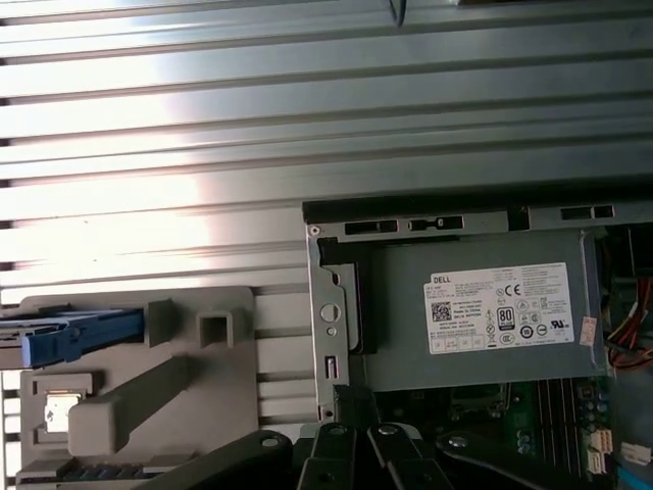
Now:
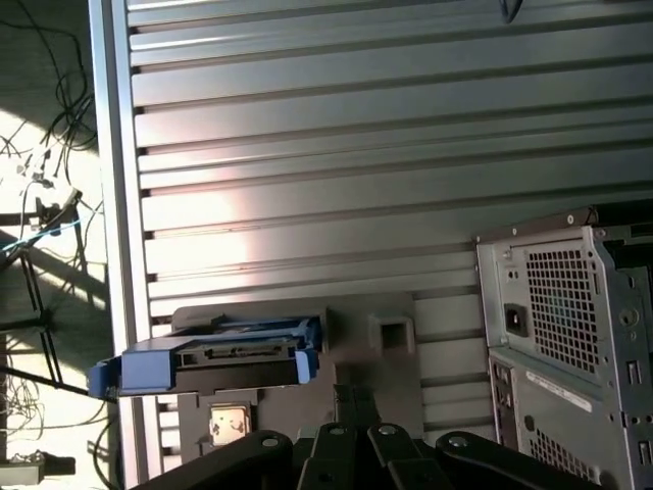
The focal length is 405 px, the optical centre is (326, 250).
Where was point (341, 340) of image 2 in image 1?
[181, 332]
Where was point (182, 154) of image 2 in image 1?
[42, 147]
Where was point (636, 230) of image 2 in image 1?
[352, 227]
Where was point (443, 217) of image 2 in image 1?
[289, 216]
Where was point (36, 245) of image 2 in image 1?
out of view
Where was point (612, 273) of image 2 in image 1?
[317, 269]
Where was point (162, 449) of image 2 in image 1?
[6, 435]
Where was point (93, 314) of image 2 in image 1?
hidden
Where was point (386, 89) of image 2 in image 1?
[241, 89]
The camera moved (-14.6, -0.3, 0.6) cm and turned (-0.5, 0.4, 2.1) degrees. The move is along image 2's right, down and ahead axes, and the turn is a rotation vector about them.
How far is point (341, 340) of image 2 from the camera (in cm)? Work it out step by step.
Match in image 1: (181, 332)
Lens distortion: small
With the camera's turn undone = (181, 332) rotated by (0.5, -0.4, -2.1) degrees = (181, 334)
Disparity in x = 181 − 341 = -160 px
Pixels from centre = 181 − 326 = -145 px
Depth = (focal length × move right − pixels from centre × move ahead) / disparity = (405 × (-14.6) − (-145) × 0.6) / (-160) = (-5913 − (-87)) / (-160) = -5826 / (-160) = 36.4 cm
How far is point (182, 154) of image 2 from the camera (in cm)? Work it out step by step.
Match in image 1: (42, 147)
Lens distortion: small
With the camera's turn undone = (42, 147) rotated by (0.5, -0.4, -2.1) degrees = (33, 153)
Disparity in x = 33 − 182 = -149 px
Pixels from centre = 33 − 326 = -293 px
Depth = (focal length × move right − pixels from centre × move ahead) / disparity = (405 × (-14.6) − (-293) × 0.6) / (-149) = (-5913 − (-175.8)) / (-149) = -5737.2 / (-149) = 38.5 cm
